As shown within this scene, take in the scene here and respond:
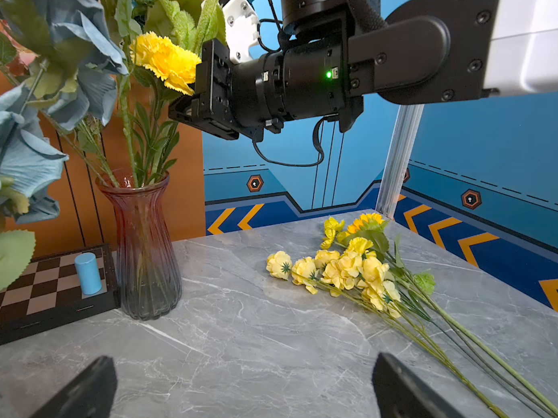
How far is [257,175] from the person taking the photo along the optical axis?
0.691 m

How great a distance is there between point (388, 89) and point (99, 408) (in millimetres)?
224

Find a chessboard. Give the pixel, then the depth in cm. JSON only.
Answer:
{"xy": [35, 288], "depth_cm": 39.2}

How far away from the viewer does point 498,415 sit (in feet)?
1.175

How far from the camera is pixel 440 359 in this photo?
41.4cm

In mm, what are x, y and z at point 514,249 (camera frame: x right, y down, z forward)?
(509, 84, 659)

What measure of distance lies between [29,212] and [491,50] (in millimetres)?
326

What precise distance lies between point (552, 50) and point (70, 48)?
0.892 feet

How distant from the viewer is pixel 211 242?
63.8 centimetres

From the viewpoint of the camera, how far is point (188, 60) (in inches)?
9.66

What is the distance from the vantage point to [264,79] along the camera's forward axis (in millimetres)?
239

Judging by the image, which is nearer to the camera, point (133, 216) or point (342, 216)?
point (133, 216)

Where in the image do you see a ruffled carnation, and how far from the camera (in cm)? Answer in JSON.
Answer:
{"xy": [167, 60], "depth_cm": 24.0}

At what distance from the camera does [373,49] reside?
196mm

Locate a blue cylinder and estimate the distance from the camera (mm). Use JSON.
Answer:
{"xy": [88, 273], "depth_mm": 385}

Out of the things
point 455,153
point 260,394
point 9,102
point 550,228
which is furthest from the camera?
point 455,153

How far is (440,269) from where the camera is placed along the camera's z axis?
24.68 inches

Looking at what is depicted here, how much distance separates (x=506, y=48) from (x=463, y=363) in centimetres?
40.9

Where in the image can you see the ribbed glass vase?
(144, 250)

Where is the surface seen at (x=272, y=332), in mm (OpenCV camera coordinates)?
(-13, 183, 423)

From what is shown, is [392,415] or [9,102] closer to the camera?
[392,415]
